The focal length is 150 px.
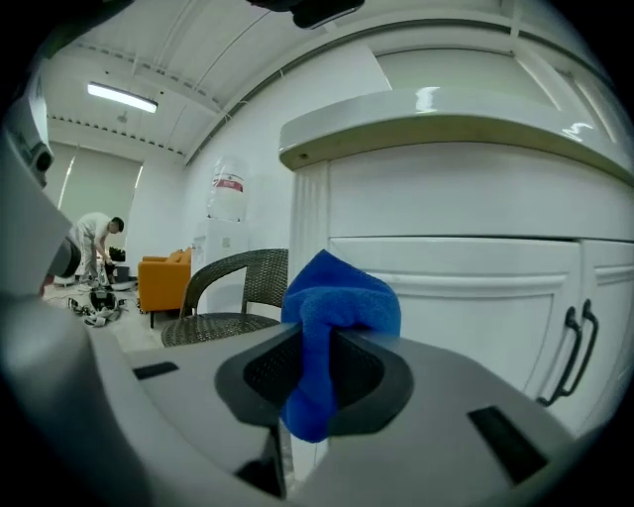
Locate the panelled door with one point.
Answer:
(466, 297)

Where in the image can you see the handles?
(579, 353)

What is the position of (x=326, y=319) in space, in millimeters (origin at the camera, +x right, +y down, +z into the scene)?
(6, 46, 94)

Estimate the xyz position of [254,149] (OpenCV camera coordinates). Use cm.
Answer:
(-58.4, -93.1, 116.0)

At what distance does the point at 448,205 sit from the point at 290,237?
165 mm

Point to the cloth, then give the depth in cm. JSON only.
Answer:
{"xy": [338, 306], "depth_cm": 9.6}

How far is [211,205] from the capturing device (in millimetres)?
833

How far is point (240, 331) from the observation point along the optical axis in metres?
0.445

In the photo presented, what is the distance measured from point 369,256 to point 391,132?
0.390ft

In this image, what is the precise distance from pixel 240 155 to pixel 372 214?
1.702 meters

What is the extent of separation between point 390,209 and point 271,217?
34.53 inches

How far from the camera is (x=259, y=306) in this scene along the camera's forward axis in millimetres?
693

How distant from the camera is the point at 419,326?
110 mm

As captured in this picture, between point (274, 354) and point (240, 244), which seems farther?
point (240, 244)

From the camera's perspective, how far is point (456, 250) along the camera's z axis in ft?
0.320

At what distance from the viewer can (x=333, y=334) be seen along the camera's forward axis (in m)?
0.091

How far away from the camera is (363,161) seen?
0.459ft

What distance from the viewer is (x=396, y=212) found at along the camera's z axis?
0.123 metres

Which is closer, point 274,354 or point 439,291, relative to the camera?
point 274,354
